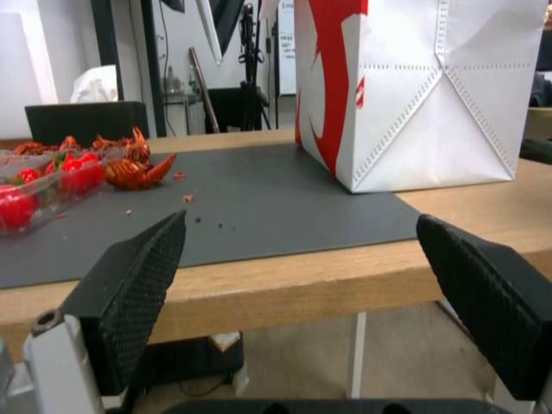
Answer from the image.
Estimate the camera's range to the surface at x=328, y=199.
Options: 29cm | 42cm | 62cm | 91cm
29cm
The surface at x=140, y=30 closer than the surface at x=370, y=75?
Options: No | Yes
No
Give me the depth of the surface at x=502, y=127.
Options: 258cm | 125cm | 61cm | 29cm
29cm
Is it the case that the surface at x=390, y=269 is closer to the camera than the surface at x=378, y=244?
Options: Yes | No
Yes
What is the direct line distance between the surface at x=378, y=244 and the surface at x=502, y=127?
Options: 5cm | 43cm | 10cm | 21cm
21cm
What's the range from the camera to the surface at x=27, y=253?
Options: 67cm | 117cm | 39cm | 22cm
22cm
